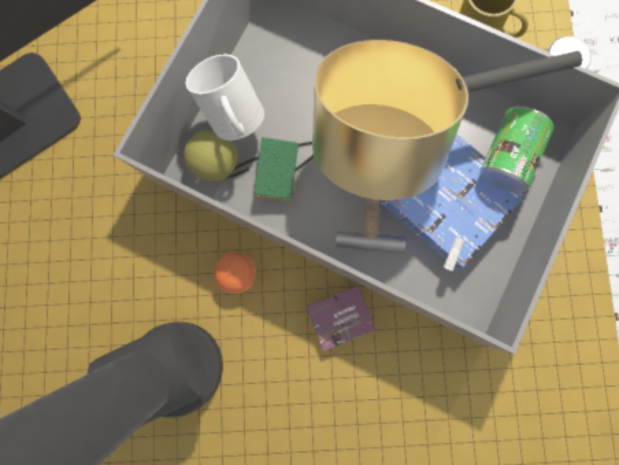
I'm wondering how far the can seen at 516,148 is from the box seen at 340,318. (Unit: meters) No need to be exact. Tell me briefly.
Around 0.37 metres.
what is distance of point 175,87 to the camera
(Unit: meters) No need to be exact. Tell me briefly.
I'd say 0.85 metres.
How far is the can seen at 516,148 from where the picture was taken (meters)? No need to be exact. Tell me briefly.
It's about 0.78 metres away.
